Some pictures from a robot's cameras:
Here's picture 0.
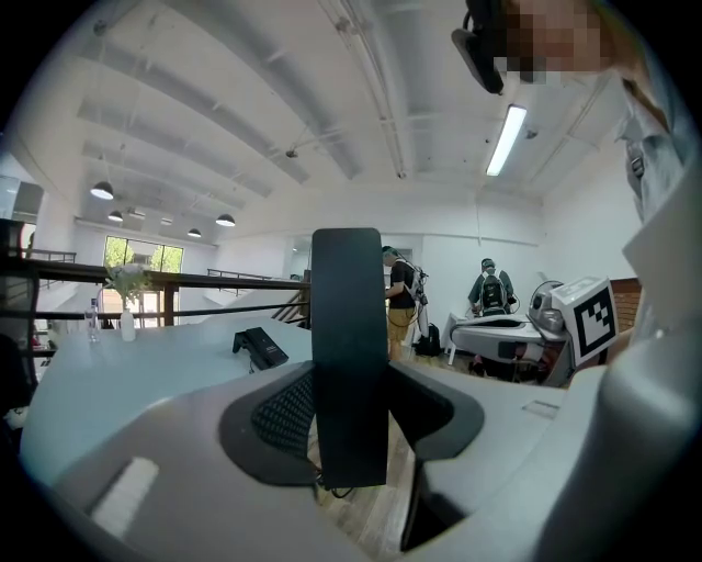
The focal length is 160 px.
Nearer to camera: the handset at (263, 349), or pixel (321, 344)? pixel (321, 344)
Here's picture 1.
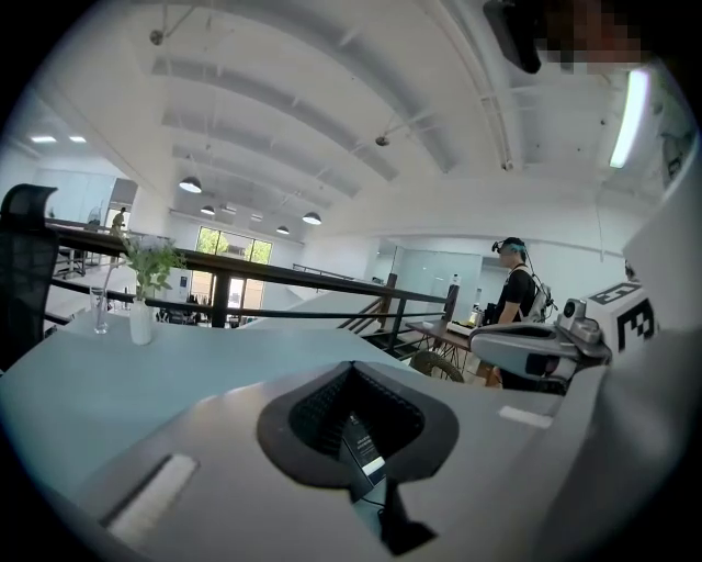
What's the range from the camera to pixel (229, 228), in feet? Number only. 17
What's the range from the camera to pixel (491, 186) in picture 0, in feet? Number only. 8
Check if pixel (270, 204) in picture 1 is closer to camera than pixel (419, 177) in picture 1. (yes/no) No.
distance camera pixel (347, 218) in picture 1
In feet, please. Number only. 16
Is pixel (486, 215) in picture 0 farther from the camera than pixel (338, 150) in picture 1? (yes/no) No.
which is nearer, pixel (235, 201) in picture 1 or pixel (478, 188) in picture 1 pixel (478, 188) in picture 1
